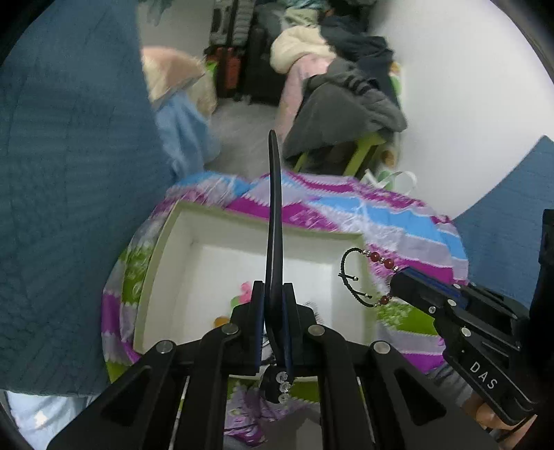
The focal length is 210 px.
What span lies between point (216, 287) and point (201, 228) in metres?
0.088

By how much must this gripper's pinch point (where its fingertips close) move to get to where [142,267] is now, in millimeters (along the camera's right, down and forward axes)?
(-132, 1, 56)

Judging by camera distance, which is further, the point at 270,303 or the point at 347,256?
the point at 347,256

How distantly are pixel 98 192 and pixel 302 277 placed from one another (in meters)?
0.300

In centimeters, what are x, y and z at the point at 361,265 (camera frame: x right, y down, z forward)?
(11.5, 4.3, 25.6)

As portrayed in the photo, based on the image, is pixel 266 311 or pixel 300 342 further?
pixel 266 311

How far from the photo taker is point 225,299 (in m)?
0.292

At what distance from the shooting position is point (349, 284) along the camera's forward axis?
0.272 meters

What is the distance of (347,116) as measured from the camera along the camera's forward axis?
2.010 feet

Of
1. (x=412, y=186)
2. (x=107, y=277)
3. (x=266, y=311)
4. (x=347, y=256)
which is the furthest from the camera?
(x=412, y=186)

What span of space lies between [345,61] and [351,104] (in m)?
0.253

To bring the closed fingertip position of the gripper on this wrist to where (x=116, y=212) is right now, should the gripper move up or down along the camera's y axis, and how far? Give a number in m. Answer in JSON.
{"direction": "up", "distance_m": 0.057}

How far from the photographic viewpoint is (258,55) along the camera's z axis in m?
1.006

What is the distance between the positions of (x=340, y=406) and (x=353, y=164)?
823 mm

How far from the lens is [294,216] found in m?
0.345

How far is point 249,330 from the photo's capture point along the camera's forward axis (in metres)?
0.080

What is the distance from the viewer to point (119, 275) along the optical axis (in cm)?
18.3

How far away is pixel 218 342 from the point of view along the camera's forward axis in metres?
0.071

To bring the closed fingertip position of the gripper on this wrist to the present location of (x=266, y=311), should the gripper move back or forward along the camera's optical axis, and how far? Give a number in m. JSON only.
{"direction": "back", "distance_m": 0.026}

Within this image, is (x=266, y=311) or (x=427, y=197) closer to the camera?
(x=266, y=311)

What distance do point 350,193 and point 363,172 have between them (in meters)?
0.379

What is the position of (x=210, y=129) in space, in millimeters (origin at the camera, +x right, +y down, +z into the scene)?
(-156, -259, 475)

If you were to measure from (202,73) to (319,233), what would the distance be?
463mm

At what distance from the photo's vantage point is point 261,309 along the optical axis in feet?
0.306

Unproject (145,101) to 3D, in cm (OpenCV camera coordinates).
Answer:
(-15.9, -16.3, 19.5)

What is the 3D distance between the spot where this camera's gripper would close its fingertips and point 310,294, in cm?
20.7

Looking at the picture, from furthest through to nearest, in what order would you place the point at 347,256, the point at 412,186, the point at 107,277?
the point at 412,186 > the point at 347,256 > the point at 107,277
